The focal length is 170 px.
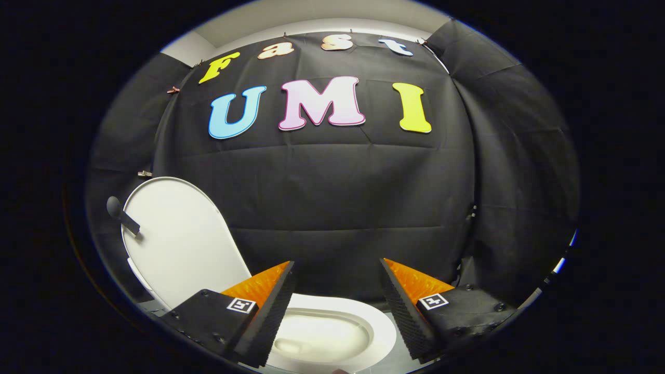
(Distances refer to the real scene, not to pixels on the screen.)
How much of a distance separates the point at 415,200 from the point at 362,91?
1.957 ft

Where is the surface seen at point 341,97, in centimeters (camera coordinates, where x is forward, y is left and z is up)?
(63.0, -1.9, 47.7)

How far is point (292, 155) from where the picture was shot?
0.637 meters

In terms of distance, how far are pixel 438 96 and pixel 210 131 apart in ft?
3.802

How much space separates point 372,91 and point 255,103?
539mm

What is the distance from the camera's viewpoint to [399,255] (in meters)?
0.654

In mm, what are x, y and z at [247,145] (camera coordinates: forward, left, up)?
(628, 385, 235)

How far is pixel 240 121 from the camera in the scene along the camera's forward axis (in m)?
0.621

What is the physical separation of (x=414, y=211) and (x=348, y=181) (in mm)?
305

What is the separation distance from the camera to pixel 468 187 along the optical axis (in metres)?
0.645

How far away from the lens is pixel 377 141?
25.23 inches

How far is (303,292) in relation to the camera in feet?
2.125

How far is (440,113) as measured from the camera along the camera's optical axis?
62.7cm

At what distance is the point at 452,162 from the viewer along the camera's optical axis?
0.640m

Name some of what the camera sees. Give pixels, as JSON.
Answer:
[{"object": "dark handle", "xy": [122, 215]}, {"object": "white seat ring", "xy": [382, 324]}, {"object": "white toilet lid", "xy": [179, 236]}, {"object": "open bowl", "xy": [319, 337]}]
